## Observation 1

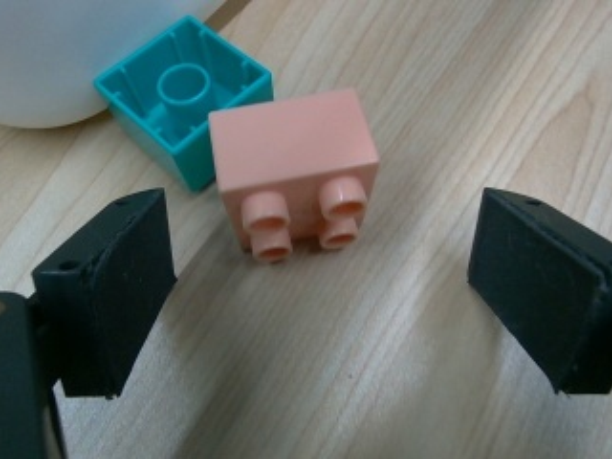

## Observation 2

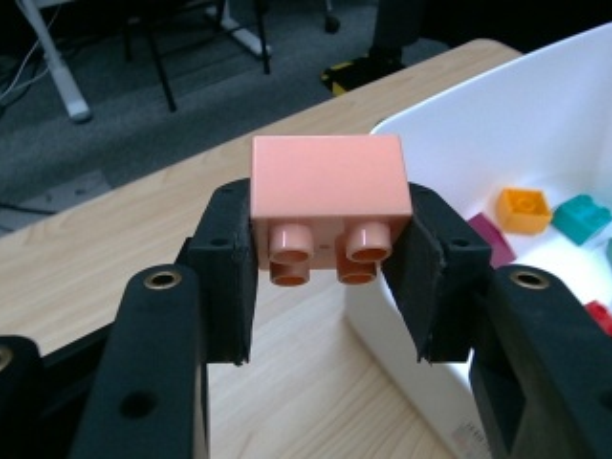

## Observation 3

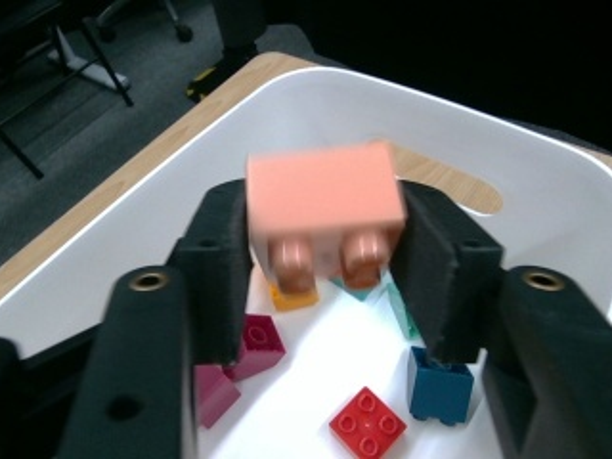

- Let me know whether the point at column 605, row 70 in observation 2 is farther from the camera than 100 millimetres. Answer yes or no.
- yes
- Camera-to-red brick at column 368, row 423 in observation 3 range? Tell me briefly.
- It's about 234 millimetres away.
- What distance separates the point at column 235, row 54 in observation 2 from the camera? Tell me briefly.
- It's roughly 1841 millimetres from the lens.
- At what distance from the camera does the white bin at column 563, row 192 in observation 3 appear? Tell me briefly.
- I'd say 187 millimetres.
